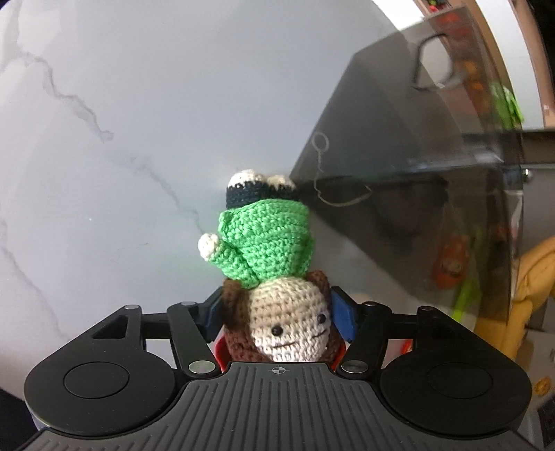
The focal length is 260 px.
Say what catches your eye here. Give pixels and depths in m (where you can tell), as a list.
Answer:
- smoky see-through box (398, 138)
- crochet doll (267, 243)
- red figurine (451, 263)
- white marble table (121, 156): 0.129 m

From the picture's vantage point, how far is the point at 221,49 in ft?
0.475

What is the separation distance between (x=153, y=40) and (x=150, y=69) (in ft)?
0.077

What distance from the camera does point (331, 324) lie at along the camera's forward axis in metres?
0.113

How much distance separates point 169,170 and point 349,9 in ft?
0.832

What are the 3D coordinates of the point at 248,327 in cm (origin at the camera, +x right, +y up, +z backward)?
(-1.4, -4.5, -10.8)

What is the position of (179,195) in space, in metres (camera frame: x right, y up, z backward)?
(-0.061, 0.020, -0.150)

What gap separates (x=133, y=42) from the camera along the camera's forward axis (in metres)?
0.115

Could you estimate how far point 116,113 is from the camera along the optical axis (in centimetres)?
12.1

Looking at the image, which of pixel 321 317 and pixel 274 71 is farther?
pixel 274 71

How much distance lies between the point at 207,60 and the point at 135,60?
0.049 meters

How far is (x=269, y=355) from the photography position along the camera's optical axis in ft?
0.344

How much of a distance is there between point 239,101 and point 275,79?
36mm

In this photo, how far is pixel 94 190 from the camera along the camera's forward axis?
12.3cm

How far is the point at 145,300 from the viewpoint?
144mm

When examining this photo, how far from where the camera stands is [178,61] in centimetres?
13.3

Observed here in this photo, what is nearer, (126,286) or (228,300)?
(228,300)
